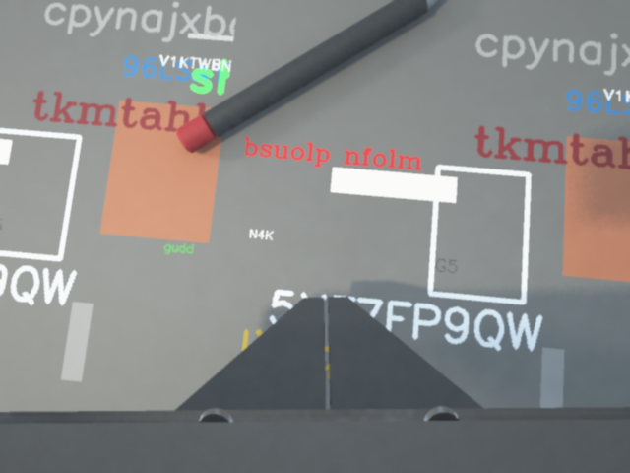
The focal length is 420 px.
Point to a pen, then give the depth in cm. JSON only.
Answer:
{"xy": [300, 72], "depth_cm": 14.0}

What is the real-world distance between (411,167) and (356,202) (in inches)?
0.89

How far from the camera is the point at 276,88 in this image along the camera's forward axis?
5.49 inches

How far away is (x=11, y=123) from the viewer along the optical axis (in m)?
0.150

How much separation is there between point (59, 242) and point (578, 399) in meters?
0.179

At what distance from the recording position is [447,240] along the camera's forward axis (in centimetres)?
14.1

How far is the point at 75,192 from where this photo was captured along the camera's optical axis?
146mm

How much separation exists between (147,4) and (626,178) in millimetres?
179

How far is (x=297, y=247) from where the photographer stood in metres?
0.142

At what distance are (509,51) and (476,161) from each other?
4.1 cm

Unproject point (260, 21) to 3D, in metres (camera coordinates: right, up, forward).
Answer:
(-0.020, 0.078, 0.152)

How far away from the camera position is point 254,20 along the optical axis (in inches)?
5.97

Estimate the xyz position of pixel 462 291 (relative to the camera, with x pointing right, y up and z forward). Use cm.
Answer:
(4.9, -1.8, 13.9)

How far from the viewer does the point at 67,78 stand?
0.151 m

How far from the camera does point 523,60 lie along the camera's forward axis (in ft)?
0.484
